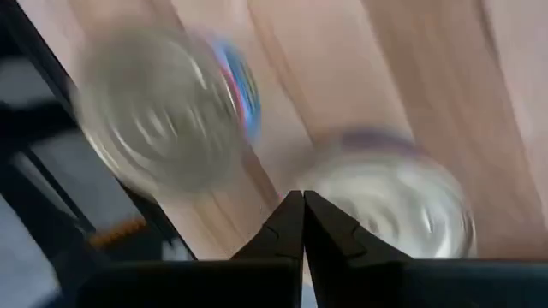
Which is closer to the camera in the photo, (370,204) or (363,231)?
(363,231)

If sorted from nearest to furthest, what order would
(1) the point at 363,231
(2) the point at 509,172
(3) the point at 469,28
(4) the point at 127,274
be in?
1. (4) the point at 127,274
2. (1) the point at 363,231
3. (3) the point at 469,28
4. (2) the point at 509,172

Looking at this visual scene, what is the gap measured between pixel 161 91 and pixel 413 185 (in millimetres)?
155

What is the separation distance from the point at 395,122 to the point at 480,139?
4.2 cm

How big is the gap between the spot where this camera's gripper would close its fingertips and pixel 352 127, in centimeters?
6.0

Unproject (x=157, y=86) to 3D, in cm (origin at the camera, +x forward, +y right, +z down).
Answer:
(16.7, -7.4, -4.1)

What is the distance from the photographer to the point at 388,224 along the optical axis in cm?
15.6

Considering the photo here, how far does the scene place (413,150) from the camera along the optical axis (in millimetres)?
146

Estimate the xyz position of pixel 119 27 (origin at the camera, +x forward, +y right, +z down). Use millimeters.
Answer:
(157, -91, -73)

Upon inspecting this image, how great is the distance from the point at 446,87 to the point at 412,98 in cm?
1.5

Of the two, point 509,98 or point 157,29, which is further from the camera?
point 157,29

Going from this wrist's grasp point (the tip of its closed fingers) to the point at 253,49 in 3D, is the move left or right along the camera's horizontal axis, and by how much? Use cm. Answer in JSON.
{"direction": "left", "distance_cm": 2.3}

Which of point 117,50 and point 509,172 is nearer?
point 509,172

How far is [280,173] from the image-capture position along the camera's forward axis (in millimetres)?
171

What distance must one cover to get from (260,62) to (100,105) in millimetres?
115

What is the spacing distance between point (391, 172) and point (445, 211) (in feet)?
0.122

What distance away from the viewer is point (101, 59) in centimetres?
16.8

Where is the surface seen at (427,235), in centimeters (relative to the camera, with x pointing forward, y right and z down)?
(15.4, 8.4, 4.5)

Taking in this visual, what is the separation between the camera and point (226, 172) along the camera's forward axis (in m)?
0.180

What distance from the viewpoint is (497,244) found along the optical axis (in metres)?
0.158

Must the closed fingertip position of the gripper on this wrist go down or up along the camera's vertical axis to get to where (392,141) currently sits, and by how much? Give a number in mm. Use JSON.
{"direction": "up", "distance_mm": 26}

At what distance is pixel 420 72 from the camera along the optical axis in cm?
13.1

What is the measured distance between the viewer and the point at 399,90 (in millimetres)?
136

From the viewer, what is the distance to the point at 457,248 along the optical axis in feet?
0.512

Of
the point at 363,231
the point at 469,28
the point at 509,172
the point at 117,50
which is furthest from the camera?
the point at 117,50

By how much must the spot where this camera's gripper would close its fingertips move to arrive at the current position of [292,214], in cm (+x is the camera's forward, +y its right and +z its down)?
(-2.8, -0.6, -0.1)

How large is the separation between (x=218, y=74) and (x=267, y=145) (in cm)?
4.9
